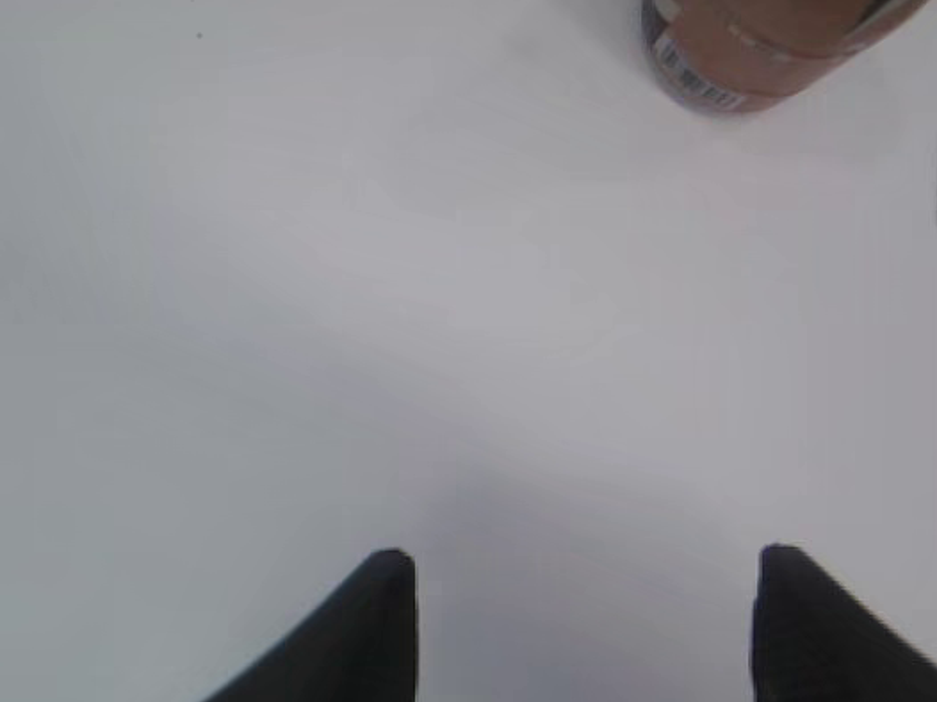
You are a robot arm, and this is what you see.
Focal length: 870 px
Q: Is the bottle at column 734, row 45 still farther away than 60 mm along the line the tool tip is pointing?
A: Yes
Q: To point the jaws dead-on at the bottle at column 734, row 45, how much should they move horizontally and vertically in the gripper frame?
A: 37 mm to the right / 72 mm up
